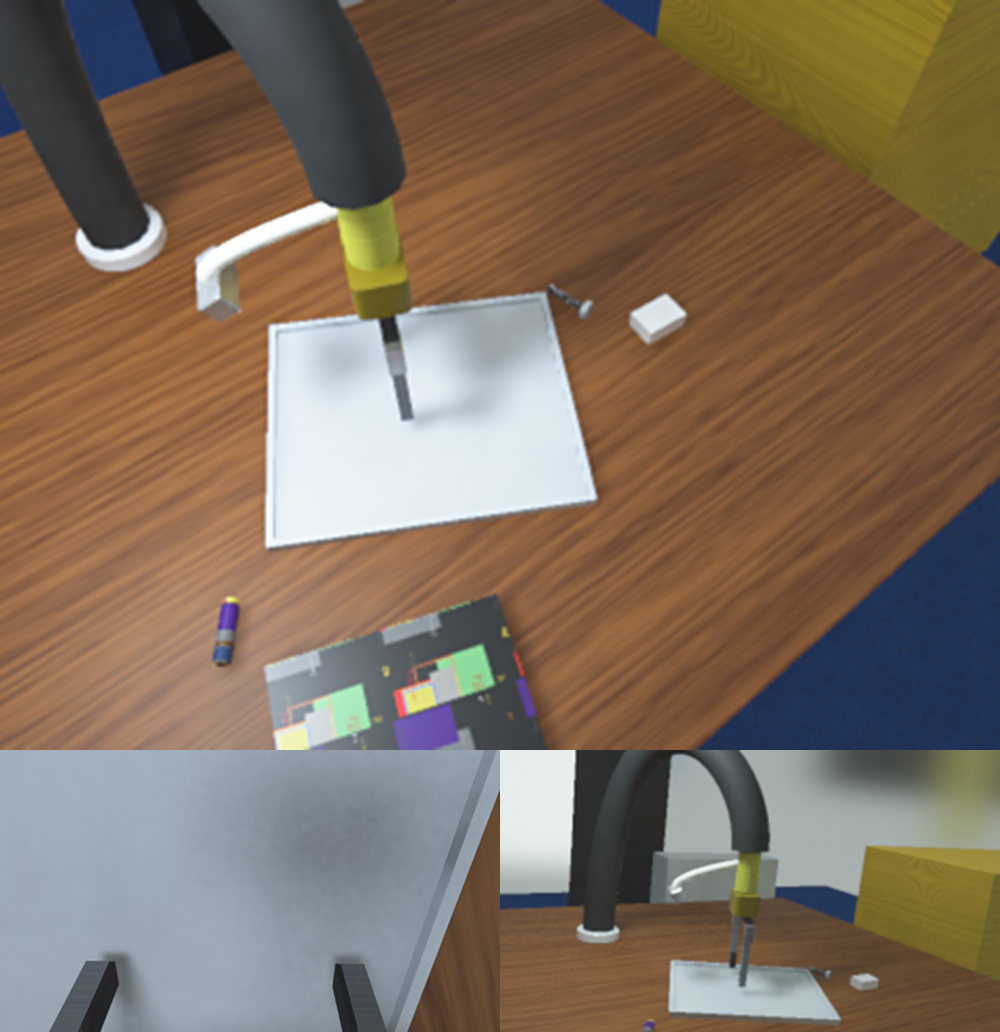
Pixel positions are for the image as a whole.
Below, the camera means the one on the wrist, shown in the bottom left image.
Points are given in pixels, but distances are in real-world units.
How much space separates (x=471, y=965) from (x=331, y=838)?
0.297ft

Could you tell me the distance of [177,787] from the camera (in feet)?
0.51

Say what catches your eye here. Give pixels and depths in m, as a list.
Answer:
- tray [231, 880]: 0.172 m

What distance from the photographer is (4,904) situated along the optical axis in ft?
0.59

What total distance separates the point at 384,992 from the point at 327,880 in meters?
0.07

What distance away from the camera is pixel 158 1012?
207mm

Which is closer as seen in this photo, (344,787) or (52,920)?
(344,787)

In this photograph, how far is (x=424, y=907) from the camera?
0.18 m

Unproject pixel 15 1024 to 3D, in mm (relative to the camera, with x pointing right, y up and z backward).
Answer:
(-111, -63, -212)

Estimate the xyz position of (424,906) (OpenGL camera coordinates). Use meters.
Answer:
(0.070, -0.006, -0.177)

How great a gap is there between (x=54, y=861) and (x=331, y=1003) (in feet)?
0.43

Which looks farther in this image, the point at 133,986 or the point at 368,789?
the point at 133,986

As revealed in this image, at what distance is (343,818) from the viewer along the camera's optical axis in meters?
0.16

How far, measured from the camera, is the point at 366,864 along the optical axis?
0.17 m

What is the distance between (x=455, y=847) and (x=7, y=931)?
179 mm

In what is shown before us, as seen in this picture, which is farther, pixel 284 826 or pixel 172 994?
pixel 172 994

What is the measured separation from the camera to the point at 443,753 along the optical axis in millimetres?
148

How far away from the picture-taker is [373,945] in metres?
0.19
